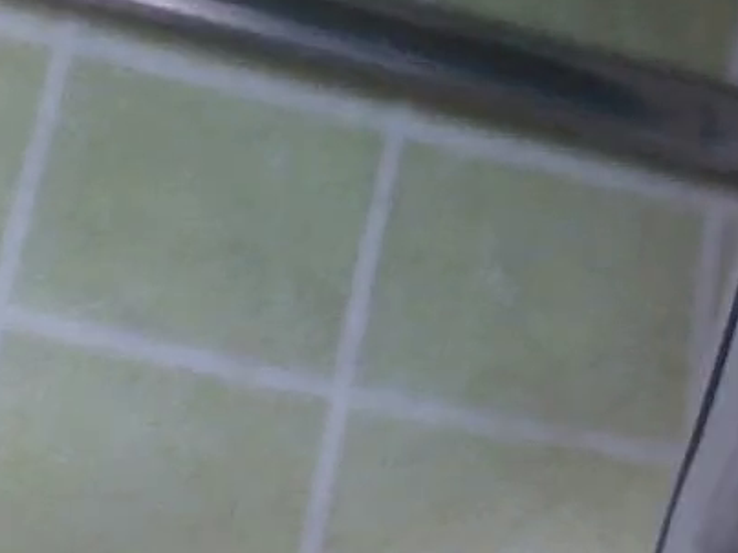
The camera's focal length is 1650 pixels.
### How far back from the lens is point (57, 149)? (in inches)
approximately 8.9 inches

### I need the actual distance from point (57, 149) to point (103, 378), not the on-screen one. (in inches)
approximately 1.3 inches

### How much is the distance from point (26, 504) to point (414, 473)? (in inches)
approximately 2.1 inches

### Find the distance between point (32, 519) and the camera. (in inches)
approximately 8.6 inches

